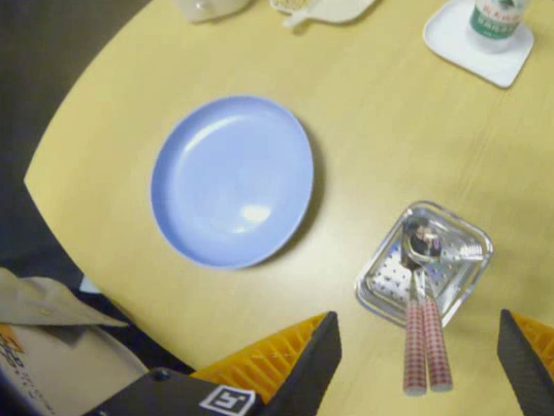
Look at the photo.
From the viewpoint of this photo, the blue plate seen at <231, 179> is 41 cm away.
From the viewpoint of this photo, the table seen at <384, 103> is 36 cm away.
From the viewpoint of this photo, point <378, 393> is 32 cm away.
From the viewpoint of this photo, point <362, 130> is 37 cm away.
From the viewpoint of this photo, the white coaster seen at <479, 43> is 32 cm away.
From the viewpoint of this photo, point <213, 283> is 41 cm away.
